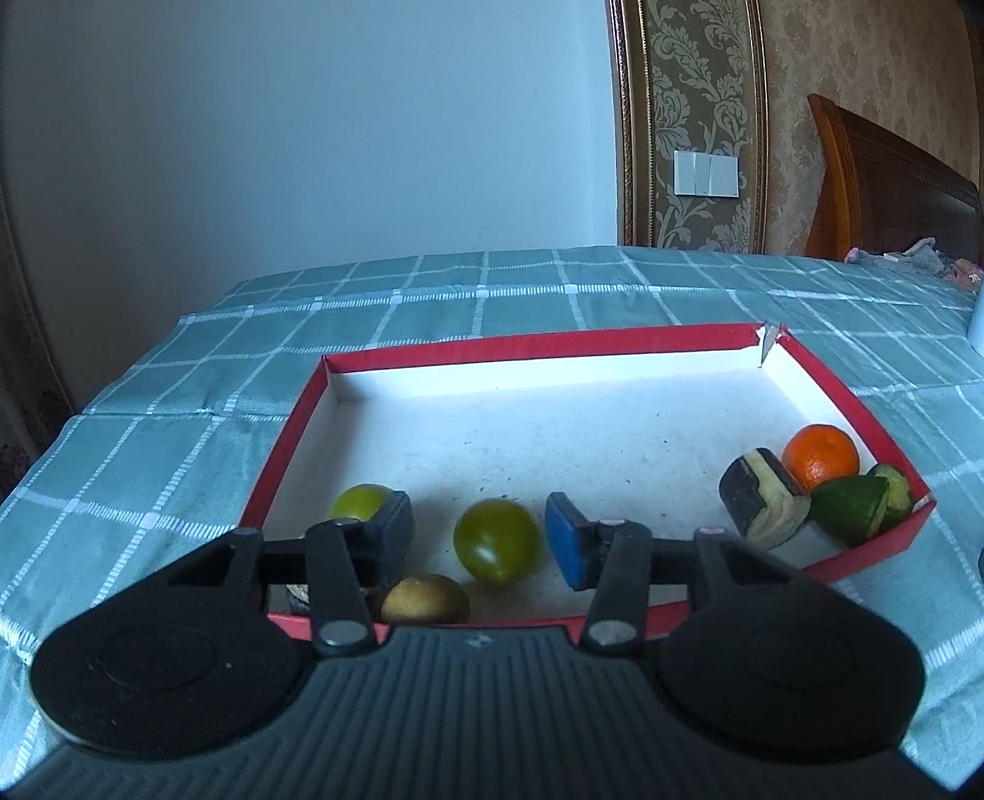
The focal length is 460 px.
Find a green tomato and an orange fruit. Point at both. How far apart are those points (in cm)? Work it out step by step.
Green tomato: pixel (497, 537), depth ≈ 15.7 cm
Orange fruit: pixel (821, 454), depth ≈ 16.9 cm
Difference across the image ≈ 15.5 cm
Depth difference = 16.9 − 15.7 = 1.2 cm
Straight-line distance = √(difference across the image² + depth difference²) = √(15.5² + 1.2²) = 15.5 cm
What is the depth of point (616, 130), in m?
0.691
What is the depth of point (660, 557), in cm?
8.9
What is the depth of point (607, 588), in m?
0.073
